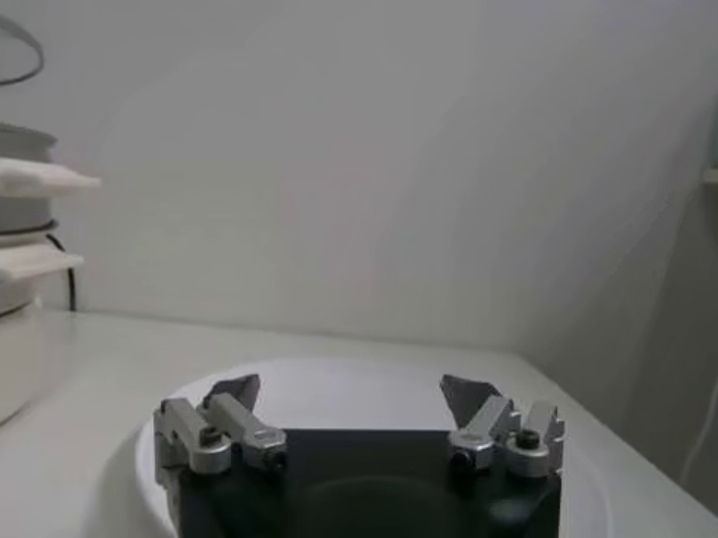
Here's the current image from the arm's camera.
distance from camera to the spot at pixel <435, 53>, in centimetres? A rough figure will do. 64 cm
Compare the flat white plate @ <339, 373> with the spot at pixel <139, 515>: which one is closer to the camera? the spot at pixel <139, 515>
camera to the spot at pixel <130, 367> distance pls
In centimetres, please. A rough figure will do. 49 cm
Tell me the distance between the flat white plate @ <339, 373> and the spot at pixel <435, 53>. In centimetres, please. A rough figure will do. 44 cm
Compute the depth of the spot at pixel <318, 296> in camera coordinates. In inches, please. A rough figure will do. 27 in
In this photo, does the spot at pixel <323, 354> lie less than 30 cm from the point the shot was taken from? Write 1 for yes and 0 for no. 0
